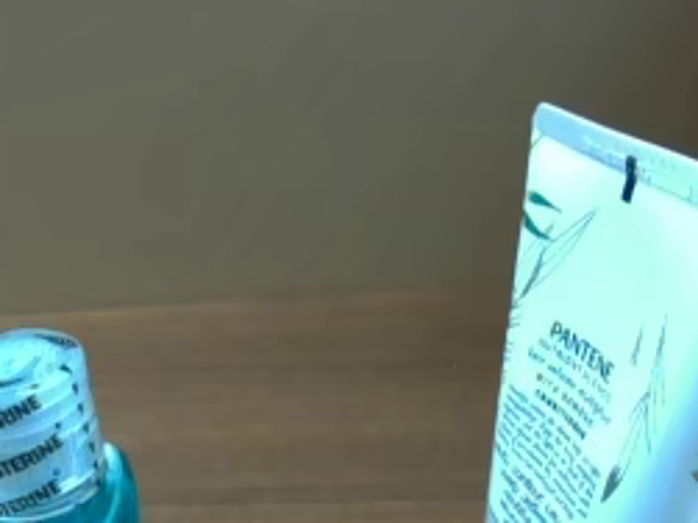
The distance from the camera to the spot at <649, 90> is 61 centimeters.
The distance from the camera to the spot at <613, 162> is 18 centimeters.
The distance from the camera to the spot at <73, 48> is 55 centimeters.
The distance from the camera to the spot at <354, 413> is 48 centimeters.
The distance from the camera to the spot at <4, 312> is 61 centimeters.
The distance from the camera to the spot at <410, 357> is 54 centimeters.
